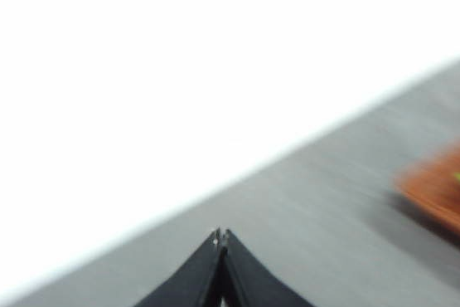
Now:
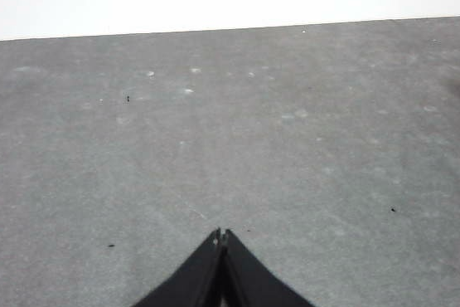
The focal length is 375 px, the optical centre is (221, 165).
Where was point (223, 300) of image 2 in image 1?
on the gripper
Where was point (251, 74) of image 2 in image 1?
hidden
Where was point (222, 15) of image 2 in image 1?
[166, 190]
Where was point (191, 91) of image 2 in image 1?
hidden
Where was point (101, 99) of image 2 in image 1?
out of view
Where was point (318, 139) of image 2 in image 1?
out of view
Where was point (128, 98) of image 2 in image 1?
out of view
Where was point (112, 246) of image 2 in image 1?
out of view
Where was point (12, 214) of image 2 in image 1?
out of view
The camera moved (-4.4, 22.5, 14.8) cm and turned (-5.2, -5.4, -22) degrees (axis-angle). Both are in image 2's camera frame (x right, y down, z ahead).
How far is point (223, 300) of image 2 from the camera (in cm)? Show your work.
Match in image 1: it moves with the camera, so can't triangulate
Depth ≈ 12.0 cm
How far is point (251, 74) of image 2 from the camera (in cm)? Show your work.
Match in image 1: hidden, so can't triangulate
Depth ≈ 53.5 cm
